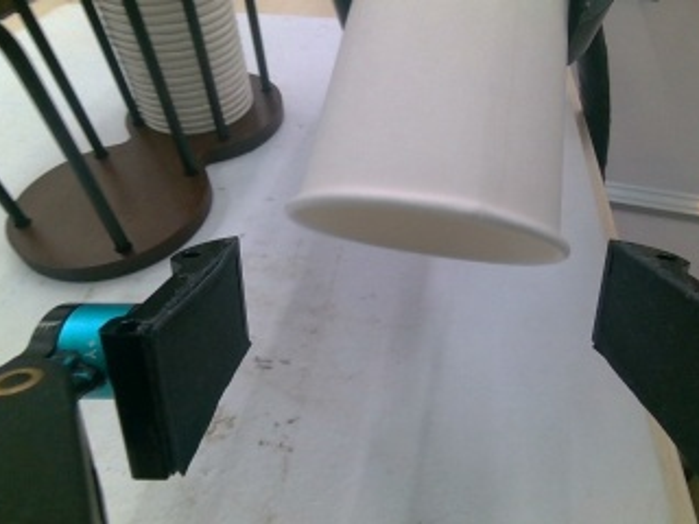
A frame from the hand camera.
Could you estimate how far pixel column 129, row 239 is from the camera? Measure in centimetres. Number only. 25
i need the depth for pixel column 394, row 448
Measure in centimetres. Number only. 18
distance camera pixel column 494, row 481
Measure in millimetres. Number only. 169
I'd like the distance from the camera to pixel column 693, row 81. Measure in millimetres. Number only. 1378
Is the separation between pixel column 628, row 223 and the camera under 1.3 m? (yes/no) yes
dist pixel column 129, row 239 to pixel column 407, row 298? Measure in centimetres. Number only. 14
